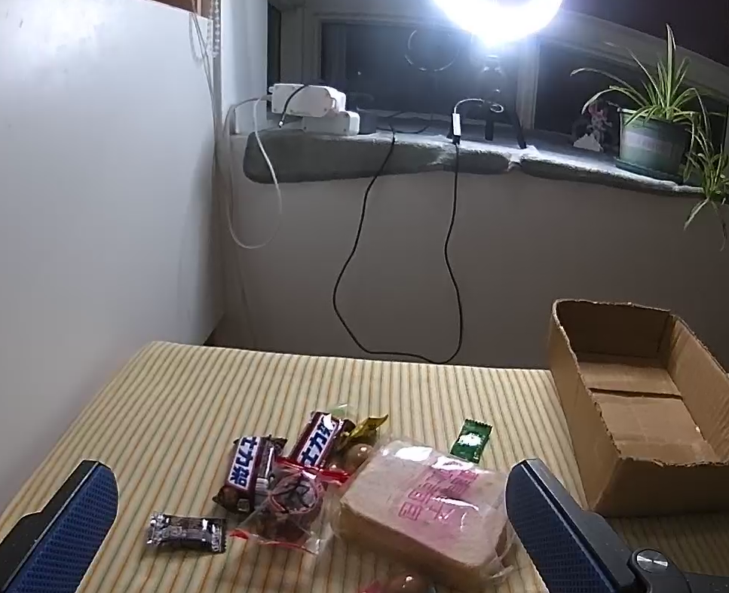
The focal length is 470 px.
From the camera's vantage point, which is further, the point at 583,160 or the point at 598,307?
the point at 583,160

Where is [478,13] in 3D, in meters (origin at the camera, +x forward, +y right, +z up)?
(0.693, 0.212, 0.499)

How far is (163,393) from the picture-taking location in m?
0.40

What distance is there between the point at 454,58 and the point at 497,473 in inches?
53.94

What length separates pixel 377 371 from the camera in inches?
17.82

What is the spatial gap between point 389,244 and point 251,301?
0.26 m

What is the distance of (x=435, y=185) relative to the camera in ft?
2.31

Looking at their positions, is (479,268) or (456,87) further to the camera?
(456,87)

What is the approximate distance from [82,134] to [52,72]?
7.5 centimetres

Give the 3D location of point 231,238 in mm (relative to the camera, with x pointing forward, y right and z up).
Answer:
(754, -223, 100)

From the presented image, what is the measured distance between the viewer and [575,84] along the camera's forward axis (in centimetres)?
127.7

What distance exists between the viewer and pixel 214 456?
0.33m

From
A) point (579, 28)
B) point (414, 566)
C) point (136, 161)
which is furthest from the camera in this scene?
point (579, 28)

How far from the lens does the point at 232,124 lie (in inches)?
27.81

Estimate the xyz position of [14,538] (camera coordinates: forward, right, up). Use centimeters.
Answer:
(5.9, -6.4, -4.5)

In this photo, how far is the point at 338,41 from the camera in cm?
132.6

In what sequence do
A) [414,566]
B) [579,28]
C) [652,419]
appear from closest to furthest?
[414,566] → [652,419] → [579,28]

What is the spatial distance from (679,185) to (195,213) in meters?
0.82

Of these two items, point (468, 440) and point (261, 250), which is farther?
point (261, 250)

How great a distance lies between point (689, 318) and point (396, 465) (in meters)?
0.80

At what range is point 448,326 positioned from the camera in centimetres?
79.5

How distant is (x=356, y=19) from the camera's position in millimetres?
1266

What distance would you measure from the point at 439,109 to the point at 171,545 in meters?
1.43
